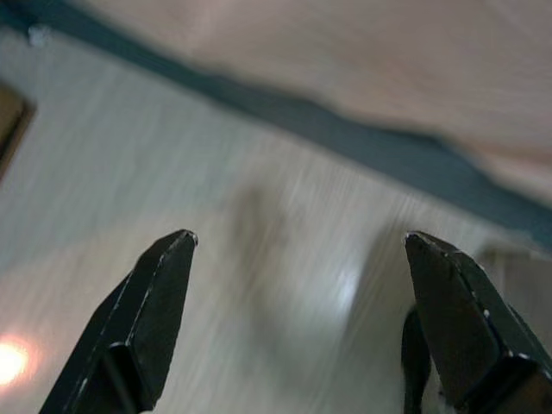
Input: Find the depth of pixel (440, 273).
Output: 91 millimetres
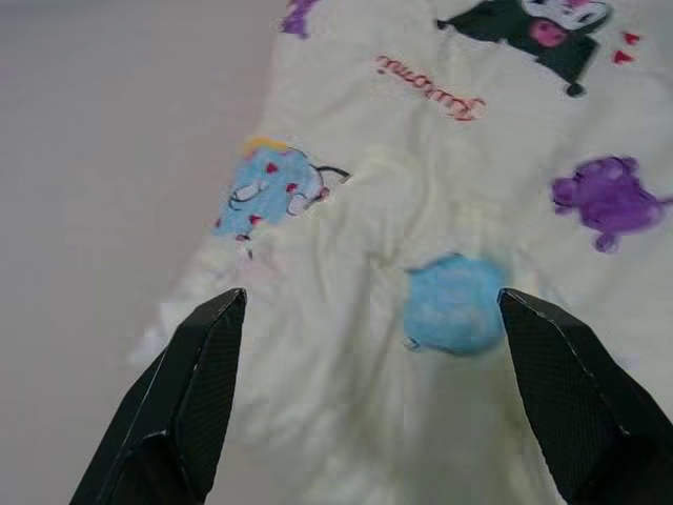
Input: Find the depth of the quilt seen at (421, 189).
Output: 347 millimetres
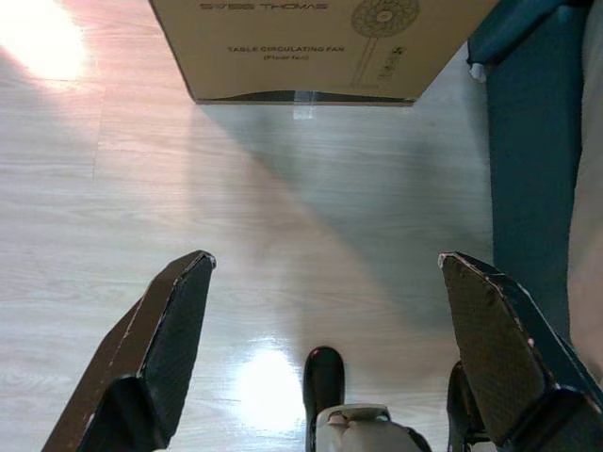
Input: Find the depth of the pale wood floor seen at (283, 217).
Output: 681 millimetres
